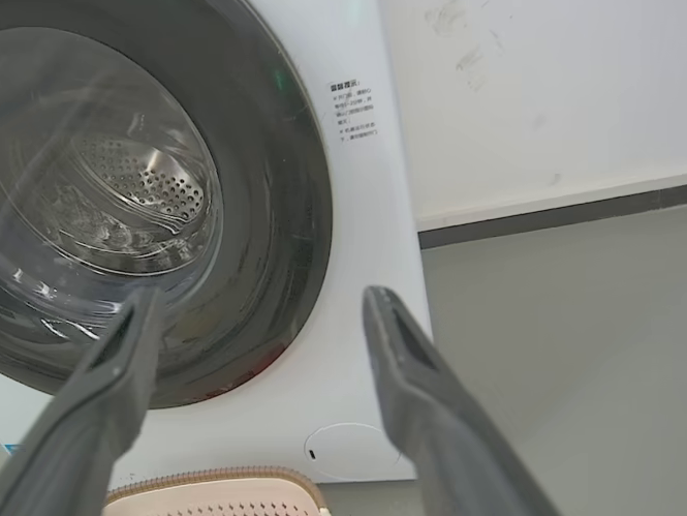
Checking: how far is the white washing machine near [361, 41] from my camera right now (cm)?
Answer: Roughly 38.5 centimetres
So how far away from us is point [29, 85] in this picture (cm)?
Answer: Roughly 42.4 centimetres
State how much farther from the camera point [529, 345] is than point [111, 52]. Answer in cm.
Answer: Roughly 46.8 centimetres
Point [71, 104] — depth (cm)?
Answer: Roughly 44.3 centimetres
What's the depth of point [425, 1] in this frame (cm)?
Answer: Roughly 91.0 centimetres
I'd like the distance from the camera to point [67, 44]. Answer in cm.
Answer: Roughly 39.3 centimetres
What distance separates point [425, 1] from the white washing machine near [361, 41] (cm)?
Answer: Roughly 60.6 centimetres
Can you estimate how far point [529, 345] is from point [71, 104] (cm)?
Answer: Roughly 74.1 centimetres
